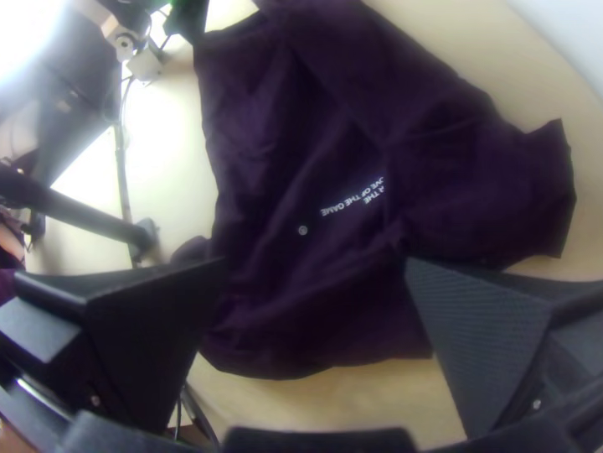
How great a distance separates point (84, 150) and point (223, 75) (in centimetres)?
33.8

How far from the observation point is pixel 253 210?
29.7 centimetres

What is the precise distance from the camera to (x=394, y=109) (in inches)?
11.81

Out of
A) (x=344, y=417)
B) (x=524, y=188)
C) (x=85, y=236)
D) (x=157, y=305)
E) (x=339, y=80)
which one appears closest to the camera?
(x=157, y=305)

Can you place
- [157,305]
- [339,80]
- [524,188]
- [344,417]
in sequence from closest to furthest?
[157,305] < [524,188] < [344,417] < [339,80]

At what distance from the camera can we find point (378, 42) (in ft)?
1.088

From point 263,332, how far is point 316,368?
6.5cm

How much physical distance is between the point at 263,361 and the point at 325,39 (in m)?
0.401

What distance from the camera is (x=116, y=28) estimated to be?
33.4cm

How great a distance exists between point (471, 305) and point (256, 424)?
309 mm

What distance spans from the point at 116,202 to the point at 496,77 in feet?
1.975

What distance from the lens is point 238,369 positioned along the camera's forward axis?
0.252m

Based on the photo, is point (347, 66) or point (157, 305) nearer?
point (157, 305)

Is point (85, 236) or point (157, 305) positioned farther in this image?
point (85, 236)

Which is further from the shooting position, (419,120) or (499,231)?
(419,120)

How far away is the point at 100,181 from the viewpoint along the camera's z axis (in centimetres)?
40.8

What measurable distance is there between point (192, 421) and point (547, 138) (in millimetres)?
516

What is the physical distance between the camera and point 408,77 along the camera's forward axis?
31.4 centimetres

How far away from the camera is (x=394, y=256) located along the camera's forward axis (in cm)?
24.9

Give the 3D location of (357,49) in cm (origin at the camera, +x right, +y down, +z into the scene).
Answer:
(7.3, -23.5, 32.9)

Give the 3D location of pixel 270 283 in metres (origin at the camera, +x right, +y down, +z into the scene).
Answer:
(-0.029, 0.054, 0.271)

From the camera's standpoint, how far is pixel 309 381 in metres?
0.274

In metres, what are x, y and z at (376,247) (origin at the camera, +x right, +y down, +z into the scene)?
(0.067, 0.020, 0.255)
